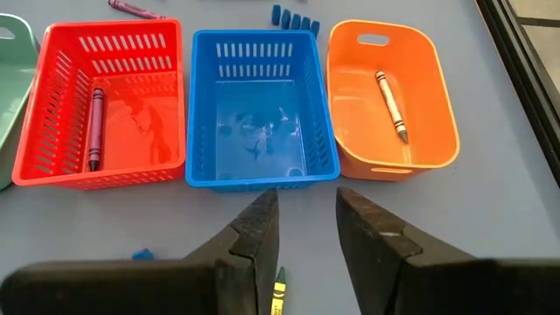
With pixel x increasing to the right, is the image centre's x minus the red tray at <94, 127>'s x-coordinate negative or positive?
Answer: positive
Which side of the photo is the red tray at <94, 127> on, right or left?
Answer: left
